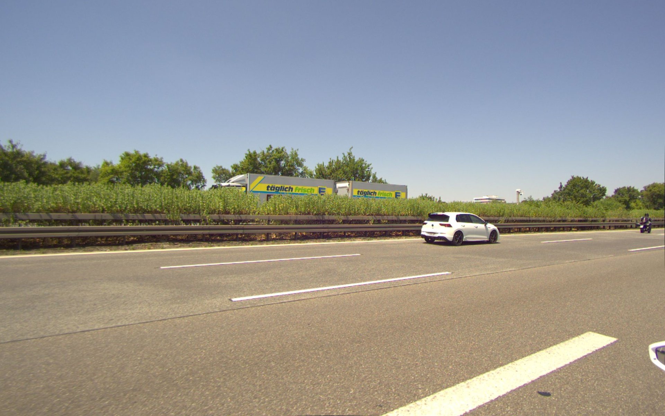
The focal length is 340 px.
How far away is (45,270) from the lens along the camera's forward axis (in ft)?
23.7

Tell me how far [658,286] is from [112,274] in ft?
36.7

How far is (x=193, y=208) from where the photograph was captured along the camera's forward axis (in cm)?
1324

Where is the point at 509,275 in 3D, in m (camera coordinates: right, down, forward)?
(3.98, 1.42, 7.80)

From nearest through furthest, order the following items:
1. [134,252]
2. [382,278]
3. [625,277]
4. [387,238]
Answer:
[382,278] < [625,277] < [134,252] < [387,238]

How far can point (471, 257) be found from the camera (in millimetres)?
10699

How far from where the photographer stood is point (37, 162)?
1072 inches

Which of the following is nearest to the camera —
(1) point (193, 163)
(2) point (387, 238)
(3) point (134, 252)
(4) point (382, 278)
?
(4) point (382, 278)

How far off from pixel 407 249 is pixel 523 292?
242 inches

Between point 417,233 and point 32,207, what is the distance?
13014 millimetres

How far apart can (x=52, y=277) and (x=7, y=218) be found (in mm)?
5314

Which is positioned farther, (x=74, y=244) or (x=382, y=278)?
(x=74, y=244)

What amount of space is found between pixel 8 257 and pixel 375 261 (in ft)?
31.3

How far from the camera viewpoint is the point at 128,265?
310 inches

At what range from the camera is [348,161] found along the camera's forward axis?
43858 mm

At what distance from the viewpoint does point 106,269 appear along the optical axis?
7.57 m

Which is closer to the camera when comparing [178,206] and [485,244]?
[178,206]

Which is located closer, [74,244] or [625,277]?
[625,277]

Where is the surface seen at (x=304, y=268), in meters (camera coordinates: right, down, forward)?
(-0.73, 1.33, 8.18)

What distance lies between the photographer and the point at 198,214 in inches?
509

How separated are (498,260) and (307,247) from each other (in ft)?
20.6

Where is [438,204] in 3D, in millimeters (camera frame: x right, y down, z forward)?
(6226, -349, 20489)

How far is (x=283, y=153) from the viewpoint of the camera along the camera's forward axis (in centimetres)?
3808
